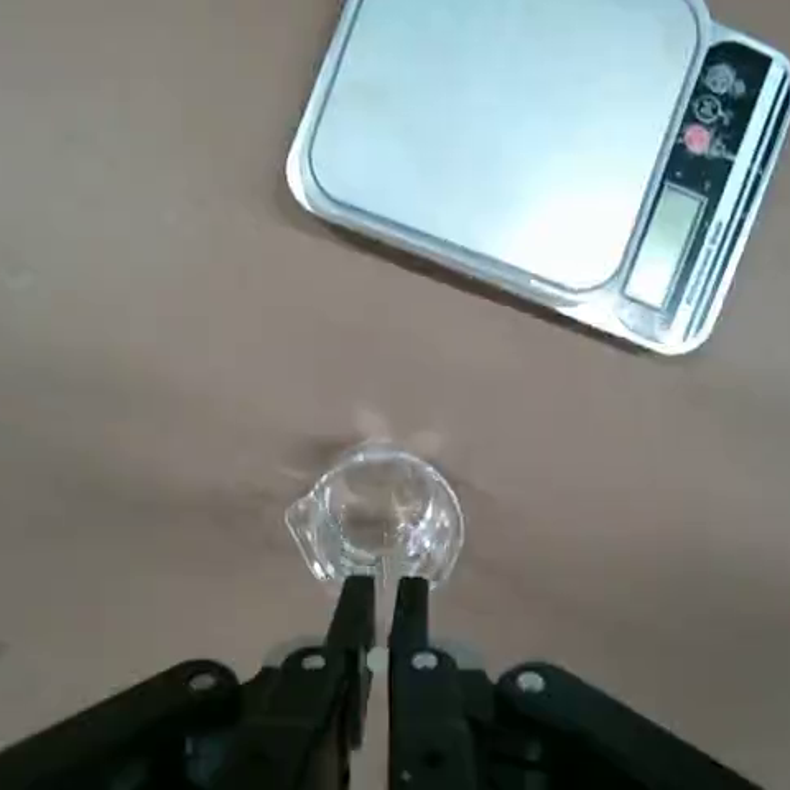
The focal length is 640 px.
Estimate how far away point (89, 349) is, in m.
0.29
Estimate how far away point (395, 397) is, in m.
0.30
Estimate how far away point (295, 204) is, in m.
0.29
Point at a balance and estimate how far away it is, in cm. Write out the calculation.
Position in the image: (575, 152)
Edges: (329, 45), (757, 205)
Size in pixels = sqrt((757 - 329)^2 + (205 - 45)^2) = 457 px
Real size: about 20.2 cm
Depth = focal length * real size / size in pixels = 640 * 20.2 / 457 = 28.3 cm
